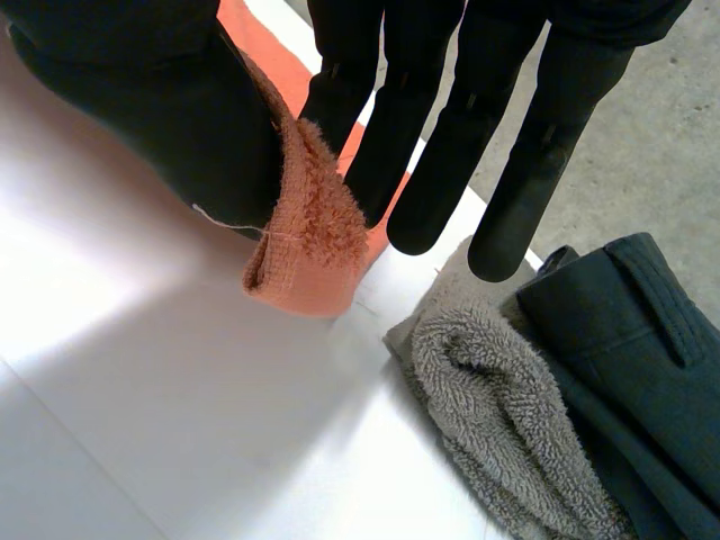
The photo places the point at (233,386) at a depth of 17.5 cm.
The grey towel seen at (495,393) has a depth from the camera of 20.7 cm.
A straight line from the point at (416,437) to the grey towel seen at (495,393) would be 4.6 cm long.
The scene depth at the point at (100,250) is 17.2 cm.
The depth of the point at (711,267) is 55.3 cm.
